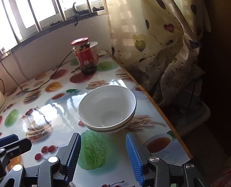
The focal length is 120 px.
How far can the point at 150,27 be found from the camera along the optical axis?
463 millimetres

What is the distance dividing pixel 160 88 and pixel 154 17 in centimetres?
32.5

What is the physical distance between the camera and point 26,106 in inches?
14.92

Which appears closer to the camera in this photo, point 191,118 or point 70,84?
point 70,84

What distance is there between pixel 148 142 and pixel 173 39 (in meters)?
0.454

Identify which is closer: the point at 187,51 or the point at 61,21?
the point at 187,51

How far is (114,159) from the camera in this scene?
19.7 centimetres

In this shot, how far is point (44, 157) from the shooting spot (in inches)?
8.39

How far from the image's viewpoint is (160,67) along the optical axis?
48.8 cm

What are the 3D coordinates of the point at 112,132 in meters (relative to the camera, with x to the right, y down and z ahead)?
(-0.004, 0.065, 0.198)

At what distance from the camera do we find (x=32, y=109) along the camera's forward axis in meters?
0.358

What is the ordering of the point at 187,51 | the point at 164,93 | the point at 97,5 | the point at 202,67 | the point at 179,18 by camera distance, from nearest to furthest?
the point at 179,18, the point at 187,51, the point at 164,93, the point at 97,5, the point at 202,67

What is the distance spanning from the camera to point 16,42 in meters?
0.466

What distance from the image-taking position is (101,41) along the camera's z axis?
621 mm

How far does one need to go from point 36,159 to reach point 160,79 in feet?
1.686

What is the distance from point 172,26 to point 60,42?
1.797 feet

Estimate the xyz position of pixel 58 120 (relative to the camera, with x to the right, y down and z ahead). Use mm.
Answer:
(-151, 71, 295)

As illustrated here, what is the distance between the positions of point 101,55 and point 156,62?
0.892ft

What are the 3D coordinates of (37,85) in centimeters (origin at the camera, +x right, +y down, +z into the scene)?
(-35.9, -4.3, 49.2)

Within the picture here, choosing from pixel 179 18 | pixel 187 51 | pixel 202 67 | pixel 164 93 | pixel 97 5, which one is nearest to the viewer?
pixel 179 18

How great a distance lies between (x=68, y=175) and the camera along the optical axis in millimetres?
62

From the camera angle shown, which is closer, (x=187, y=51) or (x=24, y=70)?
(x=187, y=51)

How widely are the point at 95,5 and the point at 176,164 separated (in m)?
0.742
